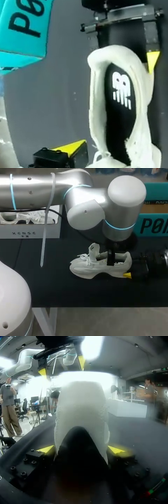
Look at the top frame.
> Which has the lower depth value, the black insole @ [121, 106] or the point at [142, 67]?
The point at [142, 67].
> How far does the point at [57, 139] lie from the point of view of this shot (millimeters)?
About 357 millimeters.
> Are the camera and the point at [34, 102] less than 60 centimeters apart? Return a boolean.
True
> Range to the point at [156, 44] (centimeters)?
About 18.5 centimeters.
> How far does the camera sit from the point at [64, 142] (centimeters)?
About 34.2 centimeters.
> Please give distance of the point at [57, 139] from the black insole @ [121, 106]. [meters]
About 0.221 meters.
